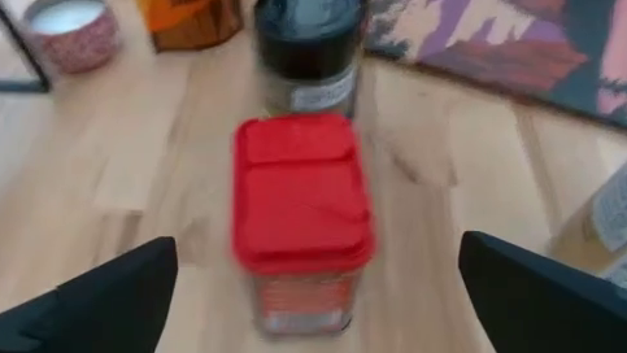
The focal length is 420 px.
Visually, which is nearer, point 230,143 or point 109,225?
point 109,225

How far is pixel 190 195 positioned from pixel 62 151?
94 mm

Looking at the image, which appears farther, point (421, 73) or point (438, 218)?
point (421, 73)

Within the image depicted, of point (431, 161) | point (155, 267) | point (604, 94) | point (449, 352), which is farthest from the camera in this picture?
point (604, 94)

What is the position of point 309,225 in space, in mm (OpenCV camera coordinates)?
(-2, 16, 136)

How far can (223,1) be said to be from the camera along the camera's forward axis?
0.998 ft

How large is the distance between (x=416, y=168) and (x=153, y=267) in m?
0.193

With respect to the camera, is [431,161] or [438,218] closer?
[438,218]

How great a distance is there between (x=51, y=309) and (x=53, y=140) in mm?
239

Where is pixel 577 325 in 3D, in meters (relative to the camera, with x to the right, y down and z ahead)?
(0.044, 0.025, 0.073)

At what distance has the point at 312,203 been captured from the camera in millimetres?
141

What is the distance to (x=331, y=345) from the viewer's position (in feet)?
0.632

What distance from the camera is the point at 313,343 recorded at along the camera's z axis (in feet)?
0.633

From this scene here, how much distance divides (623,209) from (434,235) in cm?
8.8

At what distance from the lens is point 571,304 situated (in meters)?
0.074

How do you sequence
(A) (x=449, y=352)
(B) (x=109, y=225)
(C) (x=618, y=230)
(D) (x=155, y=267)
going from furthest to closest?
(B) (x=109, y=225) > (A) (x=449, y=352) > (C) (x=618, y=230) > (D) (x=155, y=267)

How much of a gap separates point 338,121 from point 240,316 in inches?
4.12

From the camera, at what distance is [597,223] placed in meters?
0.170

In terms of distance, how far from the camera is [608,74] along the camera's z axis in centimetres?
29.6

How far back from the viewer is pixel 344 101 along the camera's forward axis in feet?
0.635

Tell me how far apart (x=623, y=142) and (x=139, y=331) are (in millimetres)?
298

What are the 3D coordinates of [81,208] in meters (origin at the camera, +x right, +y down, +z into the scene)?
(-0.134, 0.018, 0.231)

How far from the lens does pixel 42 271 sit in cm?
20.7
